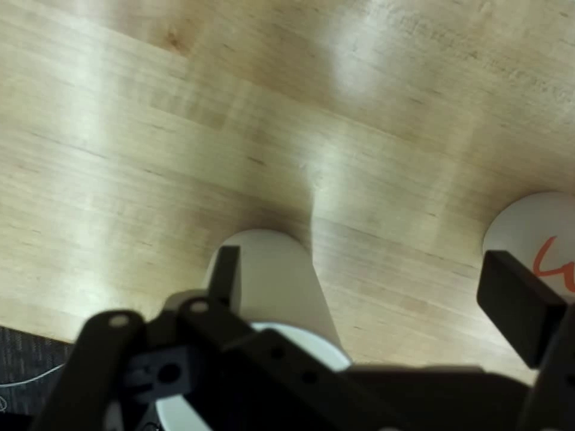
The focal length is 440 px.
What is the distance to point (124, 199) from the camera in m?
0.220

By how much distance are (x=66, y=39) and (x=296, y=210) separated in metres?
0.130

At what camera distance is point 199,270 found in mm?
240

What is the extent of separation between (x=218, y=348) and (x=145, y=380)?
26 mm

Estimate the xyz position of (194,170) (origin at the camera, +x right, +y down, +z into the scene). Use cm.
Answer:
(-4.5, -2.2, 21.5)

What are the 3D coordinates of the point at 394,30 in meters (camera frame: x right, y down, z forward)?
(0.047, -0.081, 0.193)

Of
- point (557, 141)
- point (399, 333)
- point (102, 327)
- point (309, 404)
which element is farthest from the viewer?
point (399, 333)

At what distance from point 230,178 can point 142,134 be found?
0.151 feet

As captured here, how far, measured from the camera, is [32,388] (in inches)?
73.32

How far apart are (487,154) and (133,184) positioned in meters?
0.176

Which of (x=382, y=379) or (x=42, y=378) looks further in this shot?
(x=42, y=378)

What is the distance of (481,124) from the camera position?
213mm

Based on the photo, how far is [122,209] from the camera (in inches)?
8.73

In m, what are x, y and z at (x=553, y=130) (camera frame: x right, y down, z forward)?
(0.129, -0.042, 0.216)

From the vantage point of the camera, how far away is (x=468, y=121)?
212mm

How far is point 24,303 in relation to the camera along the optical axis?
0.244 metres

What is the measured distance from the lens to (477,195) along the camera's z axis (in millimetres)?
229

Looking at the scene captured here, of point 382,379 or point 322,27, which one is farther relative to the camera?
point 322,27

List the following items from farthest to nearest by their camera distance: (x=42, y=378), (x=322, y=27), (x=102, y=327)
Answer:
(x=42, y=378) → (x=322, y=27) → (x=102, y=327)

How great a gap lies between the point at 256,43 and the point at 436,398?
159 mm

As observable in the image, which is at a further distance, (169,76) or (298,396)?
(169,76)

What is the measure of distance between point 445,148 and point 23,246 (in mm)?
222

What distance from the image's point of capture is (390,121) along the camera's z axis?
209 mm
